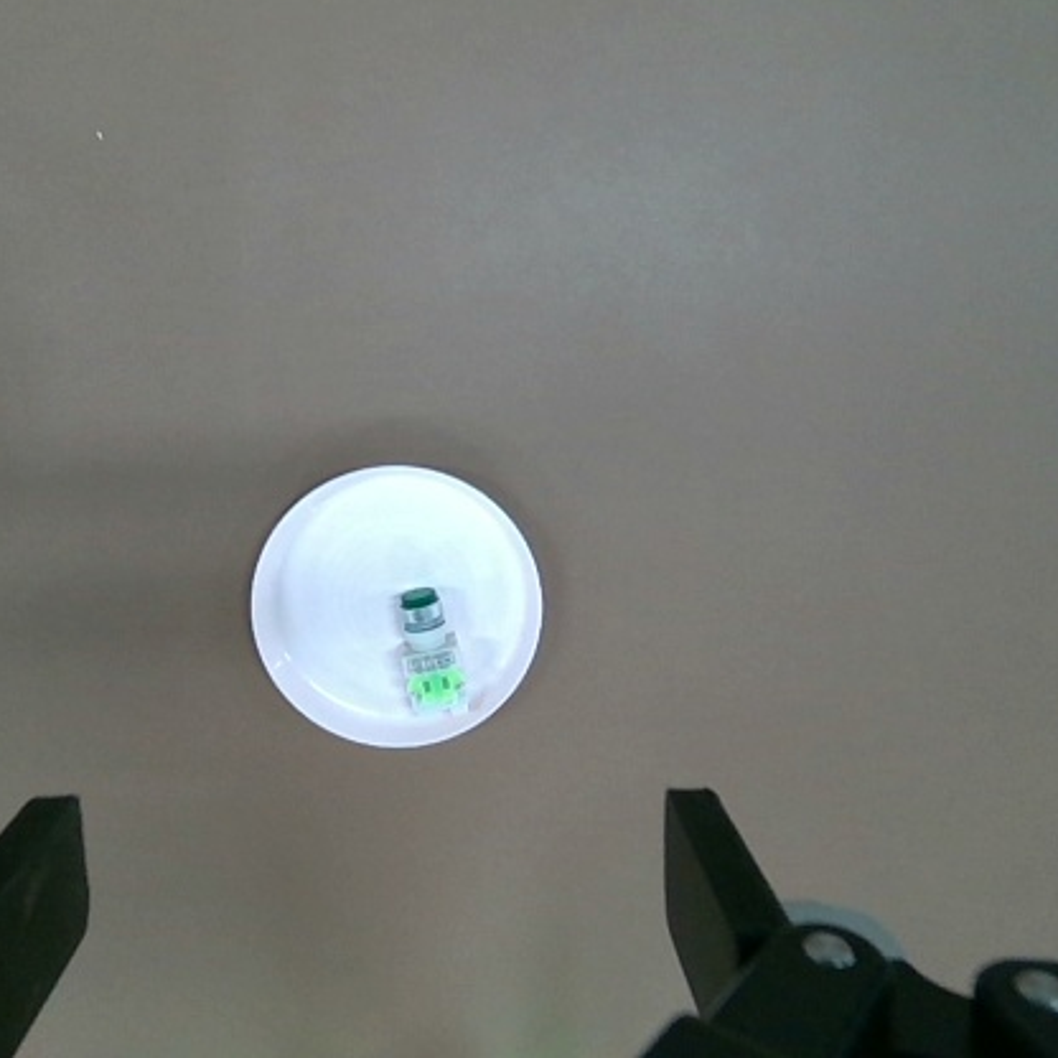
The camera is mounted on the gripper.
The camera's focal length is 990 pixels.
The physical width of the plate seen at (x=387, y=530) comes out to 18.4 cm.
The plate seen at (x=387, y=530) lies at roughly 63.1 cm from the camera.
